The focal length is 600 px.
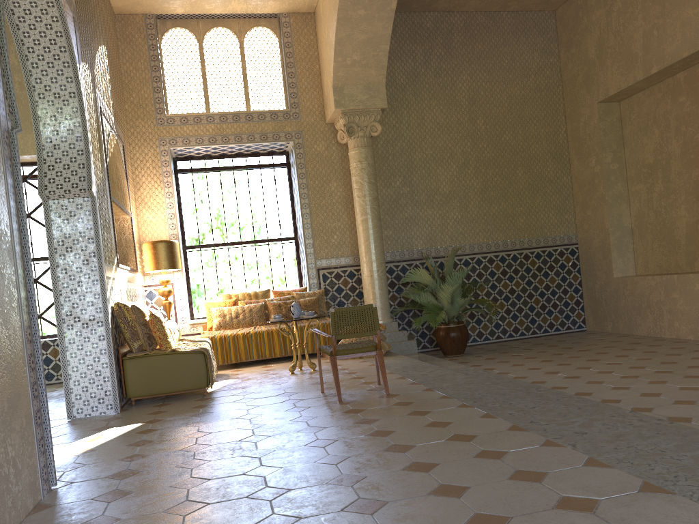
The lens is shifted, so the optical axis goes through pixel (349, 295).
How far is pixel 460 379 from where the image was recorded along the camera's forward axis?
8.50 m

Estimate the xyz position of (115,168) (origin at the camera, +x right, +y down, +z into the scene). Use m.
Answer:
(-4.22, -2.30, 10.88)

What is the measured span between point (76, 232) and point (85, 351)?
1.68 metres

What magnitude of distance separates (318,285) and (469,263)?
12.7 feet

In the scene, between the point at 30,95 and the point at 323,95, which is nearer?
the point at 30,95

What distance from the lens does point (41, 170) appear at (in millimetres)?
8351

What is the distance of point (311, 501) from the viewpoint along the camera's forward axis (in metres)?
4.24

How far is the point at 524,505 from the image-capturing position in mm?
3776

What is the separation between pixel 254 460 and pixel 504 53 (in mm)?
13364

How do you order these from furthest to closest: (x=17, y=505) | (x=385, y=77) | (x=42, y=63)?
(x=385, y=77), (x=42, y=63), (x=17, y=505)

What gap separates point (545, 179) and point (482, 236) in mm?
2292

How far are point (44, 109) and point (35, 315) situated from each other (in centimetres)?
445

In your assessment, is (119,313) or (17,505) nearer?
(17,505)

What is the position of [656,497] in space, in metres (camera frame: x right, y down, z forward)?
(1.88, 1.23, 3.70)

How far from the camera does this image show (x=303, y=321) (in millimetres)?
13387

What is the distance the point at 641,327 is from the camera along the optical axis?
540 inches

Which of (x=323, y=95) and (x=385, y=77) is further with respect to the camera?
(x=323, y=95)

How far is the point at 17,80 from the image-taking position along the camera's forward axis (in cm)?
1296

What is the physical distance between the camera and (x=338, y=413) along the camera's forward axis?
7.10m

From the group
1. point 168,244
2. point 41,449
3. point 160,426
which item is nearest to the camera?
point 41,449

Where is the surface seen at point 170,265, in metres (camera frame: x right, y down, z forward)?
(-3.71, -0.62, 12.55)

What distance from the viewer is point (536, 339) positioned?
15.1 meters

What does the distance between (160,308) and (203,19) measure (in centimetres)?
677
